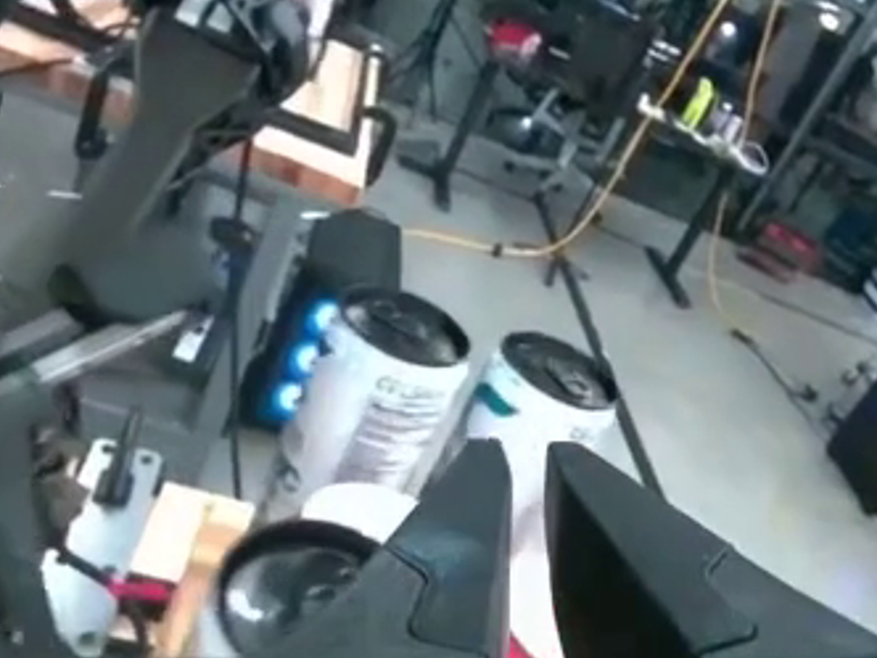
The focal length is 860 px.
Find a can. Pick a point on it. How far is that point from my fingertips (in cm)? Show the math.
Where the fingertips would meet: at (545, 485), depth ≈ 10.9 cm
Can: at (389, 376), depth ≈ 31.2 cm
Ahead = object depth - fingertip depth = 31.2 - 10.9 = 20.3 cm
Right of the fingertips ≈ -3.7 cm
Down from the fingertips ≈ -0.5 cm
Total distance = √(ahead² + right² + down²) = √(20.3² + (-3.7)² + (-0.5)²) = 20.6 cm
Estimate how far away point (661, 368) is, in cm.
356.8
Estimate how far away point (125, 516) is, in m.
0.594
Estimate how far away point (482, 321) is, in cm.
315.3
